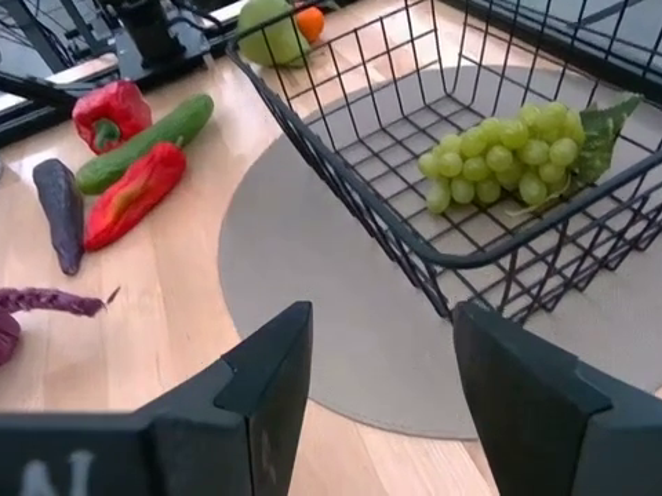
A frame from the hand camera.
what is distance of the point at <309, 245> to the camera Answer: It's 13.2 in away.
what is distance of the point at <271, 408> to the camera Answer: It's 2.7 in away.
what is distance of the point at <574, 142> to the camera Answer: It's 10.3 in away.
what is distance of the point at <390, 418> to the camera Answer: It's 9.2 in away.
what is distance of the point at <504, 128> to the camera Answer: It's 10.9 in away.
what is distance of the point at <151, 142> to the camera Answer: It's 17.7 in away.
